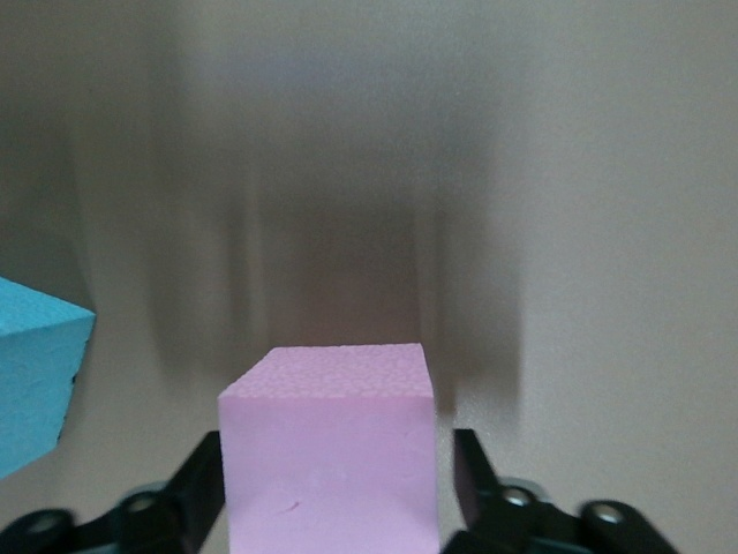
Prompt: Of the two ends of the x-interval covering the blue block at (44, 329) and the pink block at (329, 427), which, left or right, is set by the blue block at (44, 329)?
A: right
B: left
Response: B: left

Prompt: Which side of the blue block at (44, 329), right or left in the image, would need padding to protect it from a sideways knock against the pink block at (329, 427)?
A: right
B: left
Response: A: right

